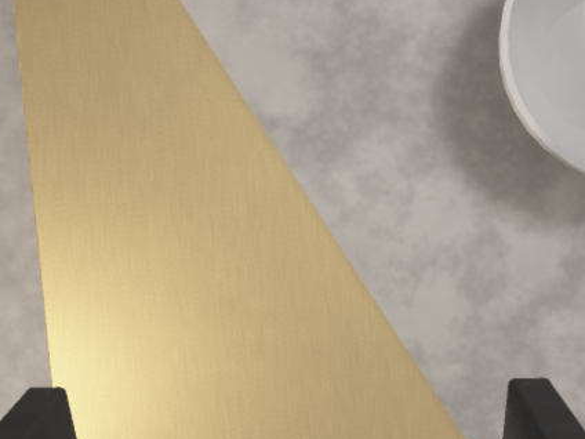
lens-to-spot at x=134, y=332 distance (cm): 26.9
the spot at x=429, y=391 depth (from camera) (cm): 25.1
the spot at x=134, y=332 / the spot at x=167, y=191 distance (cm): 7.6
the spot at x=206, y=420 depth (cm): 26.3
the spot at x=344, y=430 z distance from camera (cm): 25.5
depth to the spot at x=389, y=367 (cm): 25.3
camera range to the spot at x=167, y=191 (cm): 27.0
